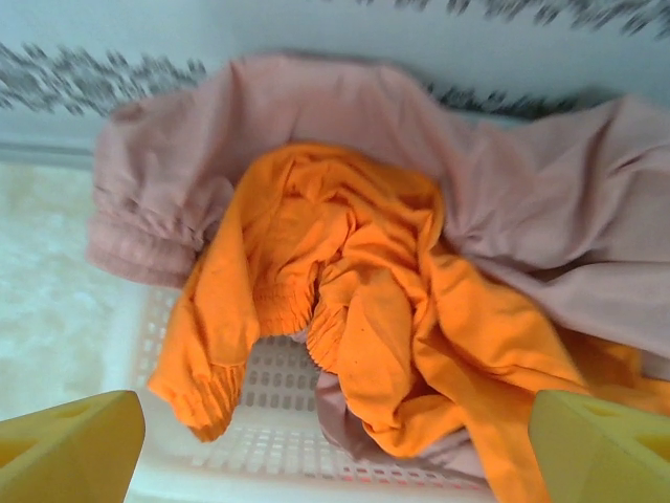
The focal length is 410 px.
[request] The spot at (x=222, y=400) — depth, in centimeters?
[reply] 24.1 cm
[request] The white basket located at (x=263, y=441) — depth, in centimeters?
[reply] 27.0 cm
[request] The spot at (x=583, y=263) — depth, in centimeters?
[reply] 27.9 cm
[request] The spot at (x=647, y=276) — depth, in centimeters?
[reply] 24.9 cm
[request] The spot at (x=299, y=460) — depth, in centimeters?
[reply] 24.2 cm
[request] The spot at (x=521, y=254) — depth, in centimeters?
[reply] 29.1 cm
